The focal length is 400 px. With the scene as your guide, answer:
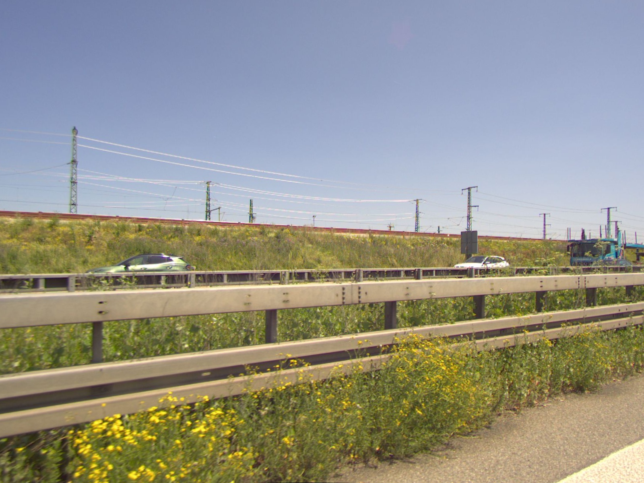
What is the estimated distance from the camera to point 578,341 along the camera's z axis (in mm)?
4494

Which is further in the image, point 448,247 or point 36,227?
point 448,247

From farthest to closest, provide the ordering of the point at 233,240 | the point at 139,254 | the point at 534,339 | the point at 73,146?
1. the point at 73,146
2. the point at 233,240
3. the point at 139,254
4. the point at 534,339

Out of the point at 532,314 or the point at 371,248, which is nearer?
the point at 532,314

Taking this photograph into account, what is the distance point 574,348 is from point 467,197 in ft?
231

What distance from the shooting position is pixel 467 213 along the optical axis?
70712 mm

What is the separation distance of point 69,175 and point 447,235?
41.4m

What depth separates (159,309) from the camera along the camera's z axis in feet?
8.75

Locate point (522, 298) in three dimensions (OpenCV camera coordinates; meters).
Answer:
(2.75, 0.75, 5.54)

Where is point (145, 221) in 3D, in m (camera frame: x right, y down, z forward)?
(-13.53, -1.49, 29.88)

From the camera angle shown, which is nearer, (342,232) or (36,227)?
(36,227)

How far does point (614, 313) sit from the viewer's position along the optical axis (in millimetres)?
5945

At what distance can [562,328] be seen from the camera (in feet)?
15.6

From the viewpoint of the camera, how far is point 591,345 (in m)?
4.32

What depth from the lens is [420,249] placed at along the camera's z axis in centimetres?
3822

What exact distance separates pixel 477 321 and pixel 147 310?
3213 millimetres

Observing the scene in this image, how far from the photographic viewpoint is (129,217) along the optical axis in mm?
30726

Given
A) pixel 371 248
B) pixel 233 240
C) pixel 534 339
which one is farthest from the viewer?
pixel 371 248

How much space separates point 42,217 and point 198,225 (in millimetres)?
10556

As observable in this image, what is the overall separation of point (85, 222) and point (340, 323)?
29.0 meters

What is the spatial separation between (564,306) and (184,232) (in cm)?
2896

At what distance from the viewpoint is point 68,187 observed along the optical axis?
38.5 metres

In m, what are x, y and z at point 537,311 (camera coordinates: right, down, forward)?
(2.62, 0.82, 4.91)
